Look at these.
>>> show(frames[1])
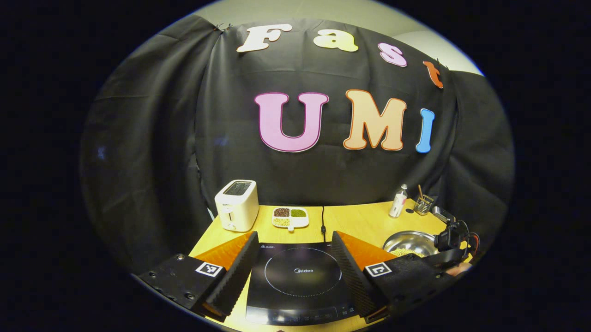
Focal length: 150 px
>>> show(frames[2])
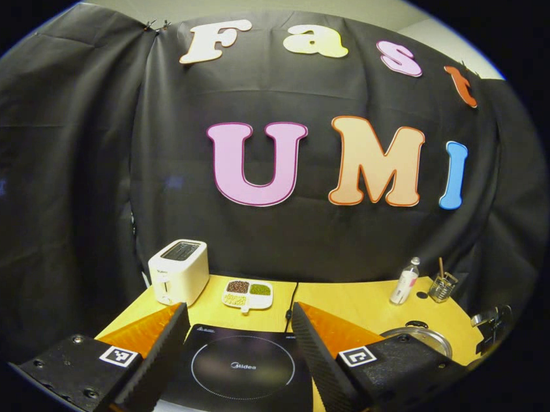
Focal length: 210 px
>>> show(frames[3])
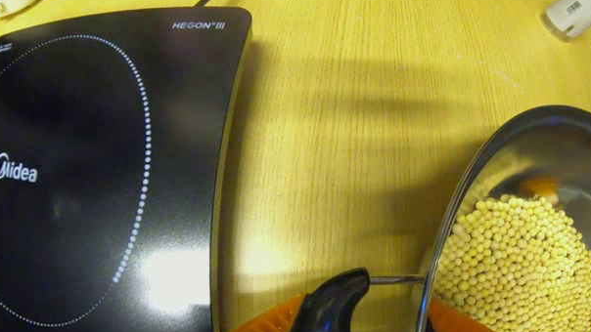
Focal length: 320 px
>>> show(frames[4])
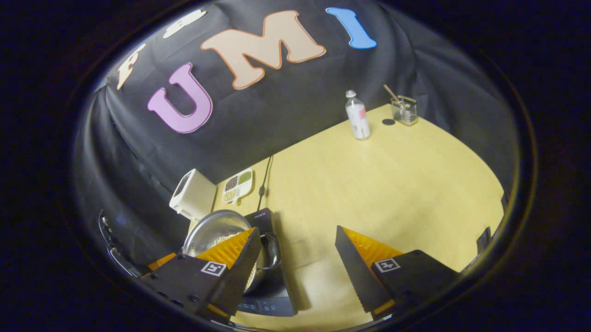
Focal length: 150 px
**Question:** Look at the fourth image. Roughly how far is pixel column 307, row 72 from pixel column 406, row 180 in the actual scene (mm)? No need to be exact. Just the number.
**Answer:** 524

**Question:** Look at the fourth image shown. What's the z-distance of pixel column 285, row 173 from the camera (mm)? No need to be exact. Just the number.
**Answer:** 542

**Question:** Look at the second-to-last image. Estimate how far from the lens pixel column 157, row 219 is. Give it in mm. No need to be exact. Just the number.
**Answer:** 132

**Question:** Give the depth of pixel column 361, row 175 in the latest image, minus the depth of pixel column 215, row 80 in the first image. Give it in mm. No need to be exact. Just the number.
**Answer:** -163

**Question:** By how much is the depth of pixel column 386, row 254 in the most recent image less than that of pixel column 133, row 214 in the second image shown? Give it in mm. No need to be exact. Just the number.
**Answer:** 617

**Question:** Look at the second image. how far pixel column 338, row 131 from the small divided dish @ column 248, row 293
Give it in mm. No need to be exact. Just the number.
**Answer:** 638

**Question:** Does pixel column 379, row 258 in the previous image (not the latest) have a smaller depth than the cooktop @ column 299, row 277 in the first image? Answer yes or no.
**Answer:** Yes.

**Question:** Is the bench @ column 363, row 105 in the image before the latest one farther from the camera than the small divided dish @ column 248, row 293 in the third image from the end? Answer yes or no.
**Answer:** No.

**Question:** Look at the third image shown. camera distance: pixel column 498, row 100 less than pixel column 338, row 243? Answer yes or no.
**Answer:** No.

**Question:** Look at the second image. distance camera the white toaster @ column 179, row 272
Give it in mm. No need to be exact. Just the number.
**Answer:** 453

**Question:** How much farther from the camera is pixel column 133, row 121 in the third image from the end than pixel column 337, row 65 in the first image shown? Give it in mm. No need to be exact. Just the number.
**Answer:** 122

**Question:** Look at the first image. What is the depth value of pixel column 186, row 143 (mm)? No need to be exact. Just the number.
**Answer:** 604

